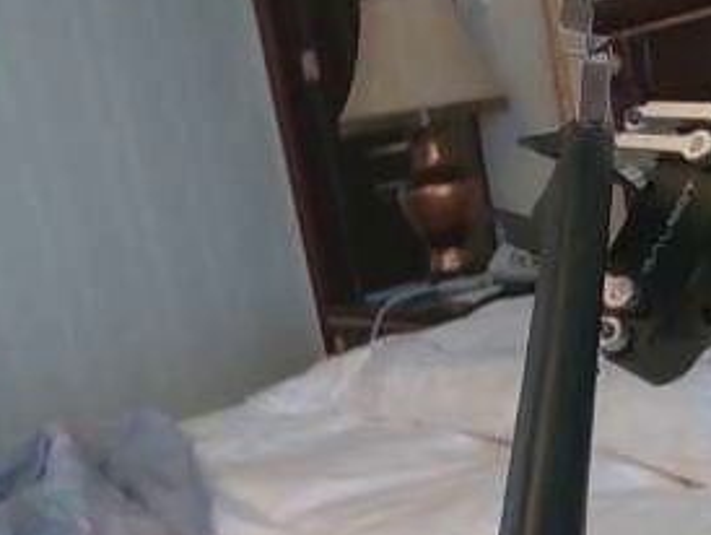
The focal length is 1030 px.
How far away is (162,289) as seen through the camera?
11.520ft

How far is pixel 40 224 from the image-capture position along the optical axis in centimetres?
333.2

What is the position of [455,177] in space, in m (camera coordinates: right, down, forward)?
(0.252, -0.218, 2.562)

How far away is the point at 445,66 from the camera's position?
2.443 meters

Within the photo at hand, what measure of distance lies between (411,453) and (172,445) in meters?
0.392

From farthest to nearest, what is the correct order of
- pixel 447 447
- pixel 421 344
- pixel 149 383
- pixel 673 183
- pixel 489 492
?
pixel 149 383, pixel 421 344, pixel 447 447, pixel 489 492, pixel 673 183

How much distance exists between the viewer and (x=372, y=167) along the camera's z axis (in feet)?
12.175

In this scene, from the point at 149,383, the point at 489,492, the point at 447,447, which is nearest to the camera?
the point at 489,492

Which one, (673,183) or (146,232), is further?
(146,232)

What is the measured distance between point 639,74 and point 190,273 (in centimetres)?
184.8

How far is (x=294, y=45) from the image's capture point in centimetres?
363.5

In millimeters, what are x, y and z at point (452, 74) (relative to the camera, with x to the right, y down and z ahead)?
(233, -448, 2442)

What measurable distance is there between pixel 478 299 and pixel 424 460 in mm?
1123

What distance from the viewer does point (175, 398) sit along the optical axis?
3518 millimetres

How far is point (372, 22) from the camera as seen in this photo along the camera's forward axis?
8.347ft

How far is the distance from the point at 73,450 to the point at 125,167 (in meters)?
2.423

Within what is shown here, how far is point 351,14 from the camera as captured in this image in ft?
11.972

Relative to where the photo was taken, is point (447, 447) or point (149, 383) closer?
point (447, 447)

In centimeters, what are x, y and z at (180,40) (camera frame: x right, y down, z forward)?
(-56.8, -74.3, 357.0)

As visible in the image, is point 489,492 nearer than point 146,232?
Yes

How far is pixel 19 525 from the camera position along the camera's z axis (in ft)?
3.181

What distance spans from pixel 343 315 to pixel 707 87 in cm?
101.4

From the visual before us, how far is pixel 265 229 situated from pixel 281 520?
2.655 m
